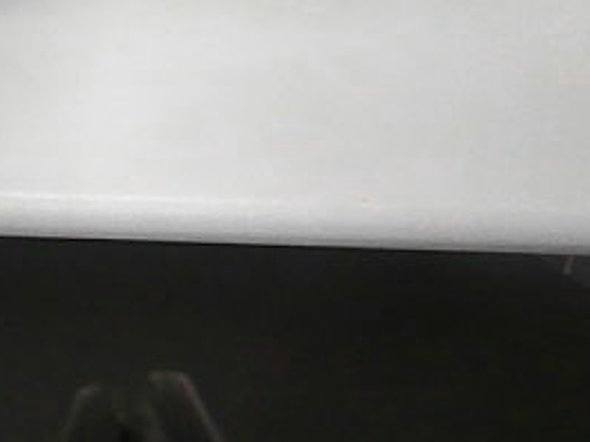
Going by depth from the camera, is the spot at pixel (32, 371) the nearer one relative to the spot at pixel (271, 177)? No
Tell me the distance from the viewpoint to the spot at pixel (557, 402). Measure in cm. 99.0 centimetres
Depth check: which is nearer the camera, the spot at pixel (537, 331) or the spot at pixel (191, 431)? The spot at pixel (191, 431)
Say how far the spot at pixel (557, 402) is from the spot at pixel (191, 431). Measure in cm. 92.9 centimetres
how far is the spot at pixel (566, 331) from the spot at pixel (537, 331) in real life
Measure in cm. 2.4 centimetres
